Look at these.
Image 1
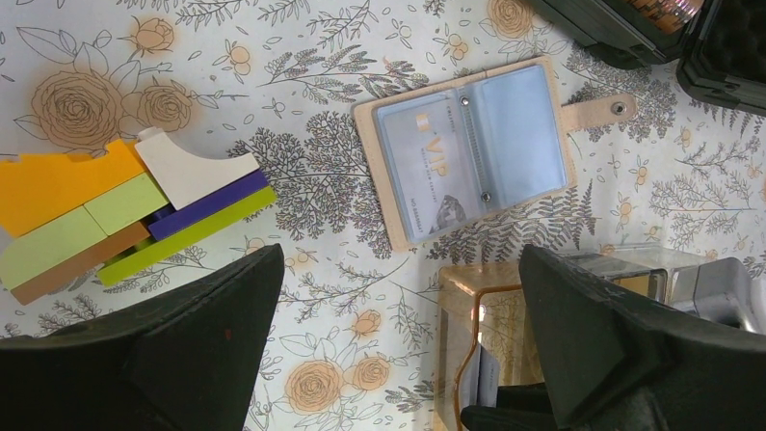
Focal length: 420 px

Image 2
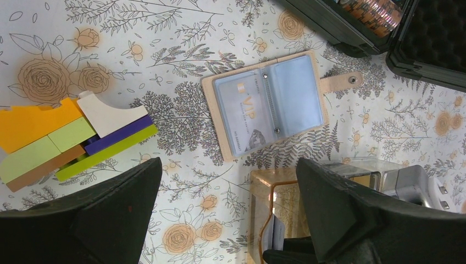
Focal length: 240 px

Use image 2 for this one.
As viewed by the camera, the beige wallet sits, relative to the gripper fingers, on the right.
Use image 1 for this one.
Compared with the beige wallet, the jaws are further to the left in the image.
